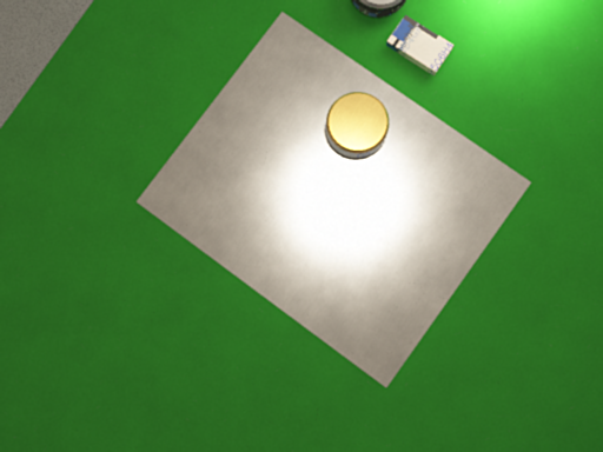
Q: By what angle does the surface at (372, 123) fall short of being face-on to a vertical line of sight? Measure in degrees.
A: About 0°
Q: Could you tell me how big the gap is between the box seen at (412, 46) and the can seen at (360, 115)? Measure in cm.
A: About 8.1 centimetres
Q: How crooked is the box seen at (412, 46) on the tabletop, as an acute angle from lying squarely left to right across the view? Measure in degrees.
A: About 35°
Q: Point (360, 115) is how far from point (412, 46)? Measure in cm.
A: About 13.0 centimetres
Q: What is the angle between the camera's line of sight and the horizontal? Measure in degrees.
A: About 83°
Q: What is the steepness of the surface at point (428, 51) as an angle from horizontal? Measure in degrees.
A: About 0°
